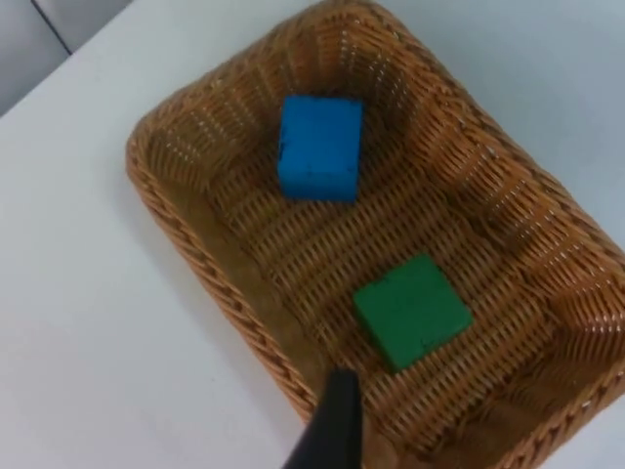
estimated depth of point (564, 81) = 44 centimeters
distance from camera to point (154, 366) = 39 centimeters
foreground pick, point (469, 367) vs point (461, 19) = point (469, 367)
